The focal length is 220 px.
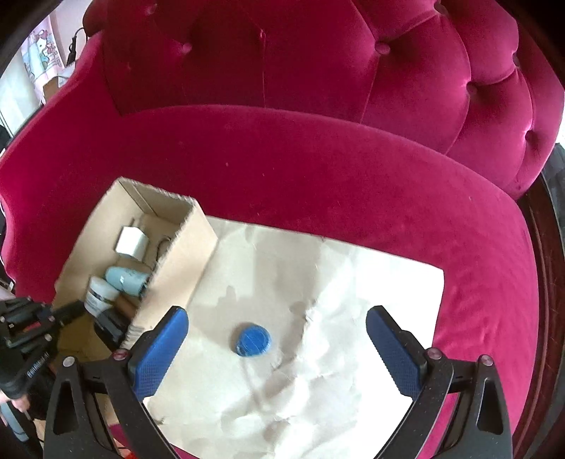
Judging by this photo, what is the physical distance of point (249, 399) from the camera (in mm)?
152

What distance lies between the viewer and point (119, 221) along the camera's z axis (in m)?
0.196

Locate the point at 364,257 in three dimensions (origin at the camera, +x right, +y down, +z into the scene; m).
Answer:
(0.082, 0.014, 0.199)

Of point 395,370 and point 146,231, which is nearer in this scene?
point 395,370

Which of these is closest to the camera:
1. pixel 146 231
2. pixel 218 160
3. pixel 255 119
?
pixel 146 231

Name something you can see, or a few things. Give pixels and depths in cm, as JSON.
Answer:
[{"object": "small blue round lid", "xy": [253, 340], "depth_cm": 17.5}]

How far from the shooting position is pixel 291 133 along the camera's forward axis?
0.287 m

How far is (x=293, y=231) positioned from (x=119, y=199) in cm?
19.4

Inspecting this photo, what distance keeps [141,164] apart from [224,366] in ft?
1.021

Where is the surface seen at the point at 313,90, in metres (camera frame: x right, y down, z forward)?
(0.057, -0.256, 0.296)

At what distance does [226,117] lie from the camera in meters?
0.317

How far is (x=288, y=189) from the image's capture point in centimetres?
24.1

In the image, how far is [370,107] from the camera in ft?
0.947

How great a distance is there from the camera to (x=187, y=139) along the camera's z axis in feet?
0.964

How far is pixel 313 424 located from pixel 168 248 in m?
0.189

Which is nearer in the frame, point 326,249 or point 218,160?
point 326,249

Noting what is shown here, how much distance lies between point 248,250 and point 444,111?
0.382 meters

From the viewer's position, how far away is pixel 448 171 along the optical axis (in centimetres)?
26.0
